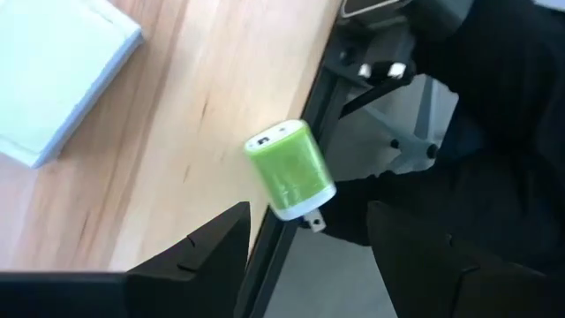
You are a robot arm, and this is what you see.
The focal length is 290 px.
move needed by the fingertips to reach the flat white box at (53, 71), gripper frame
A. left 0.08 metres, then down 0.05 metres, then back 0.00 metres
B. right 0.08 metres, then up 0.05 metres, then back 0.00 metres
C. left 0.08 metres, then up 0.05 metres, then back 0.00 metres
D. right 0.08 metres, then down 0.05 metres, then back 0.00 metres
C.
